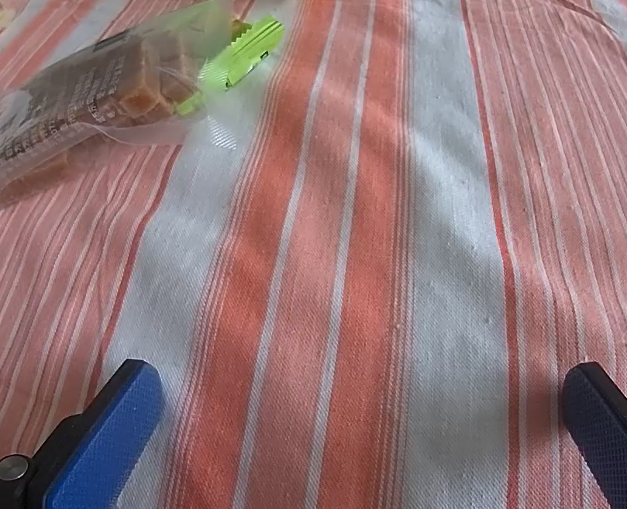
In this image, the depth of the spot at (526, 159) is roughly 150 millimeters.
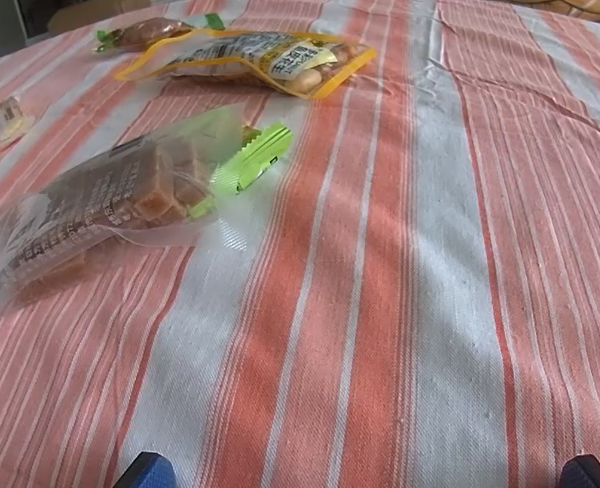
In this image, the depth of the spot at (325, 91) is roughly 245 millimeters.
